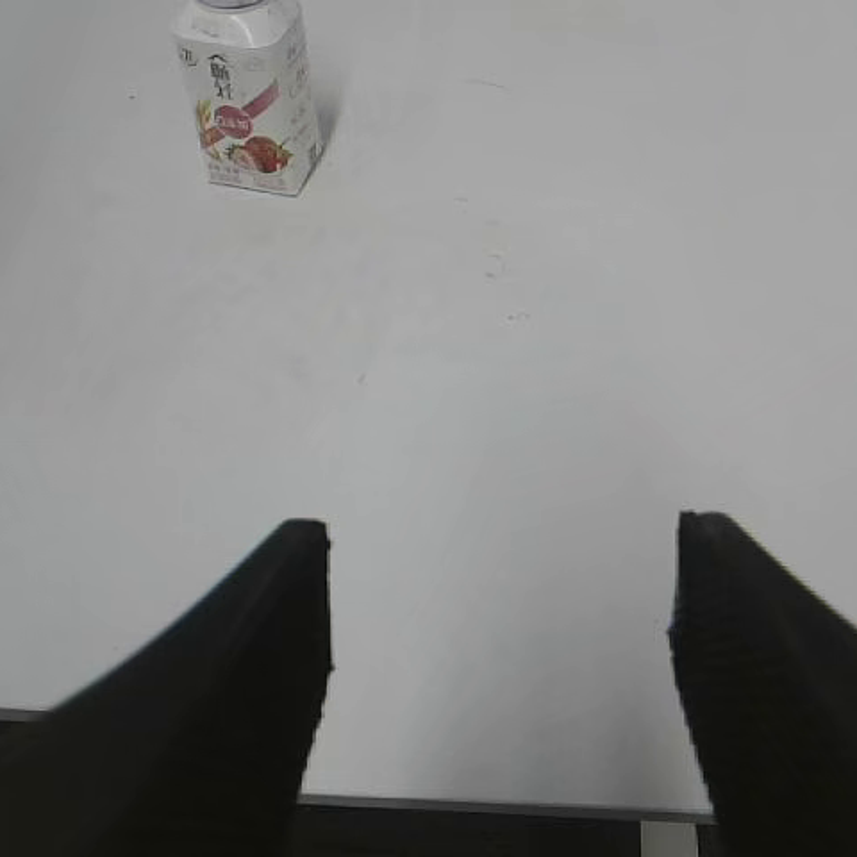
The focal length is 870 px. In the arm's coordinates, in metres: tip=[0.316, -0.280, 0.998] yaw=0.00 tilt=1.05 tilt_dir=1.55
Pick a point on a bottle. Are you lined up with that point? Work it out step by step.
Bottle: pixel (249, 108)
Where the gripper would land, going straight down: below the image
Gap right in the image ≈ -0.119 m
Gap up in the image ≈ 0.338 m
Image right, in the arm's axes = (cos(yaw), sin(yaw)) = (cos(0.00), sin(0.00)) = (1.000, 0.000)
Image up, in the arm's axes = (-sin(yaw), cos(yaw)) = (0.000, 1.000)
Move = gap right · image right + gap up · image up = -0.119 · (1.000, 0.000) + 0.338 · (0.000, 1.000) = (-0.119, 0.338) m
Goal = tip + move = (0.316, -0.280) + (-0.119, 0.338) = (0.197, 0.058) m
Distance to move = √((-0.119)² + 0.338²) = 0.358 m
Lined up (within 0.02 m)? 0.358 ≥ 0.02, so no
